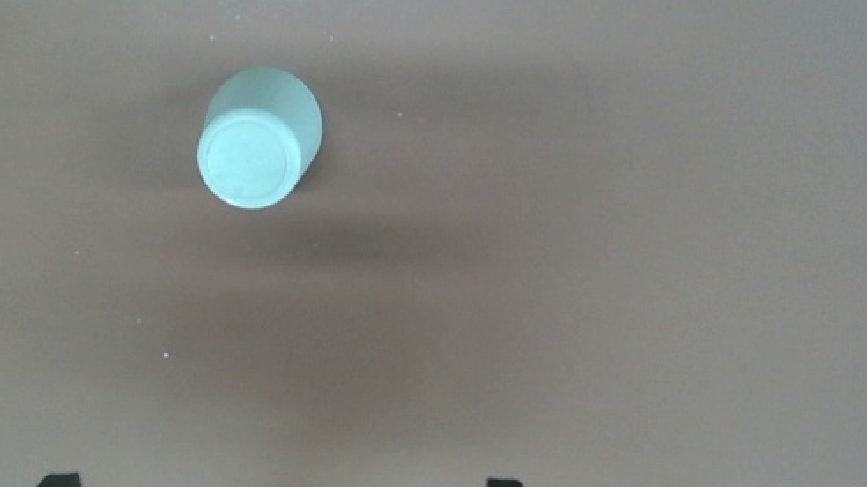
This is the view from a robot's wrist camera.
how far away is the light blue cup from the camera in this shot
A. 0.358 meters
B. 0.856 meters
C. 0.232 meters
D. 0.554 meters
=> A. 0.358 meters
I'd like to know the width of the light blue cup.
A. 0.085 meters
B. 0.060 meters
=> B. 0.060 meters
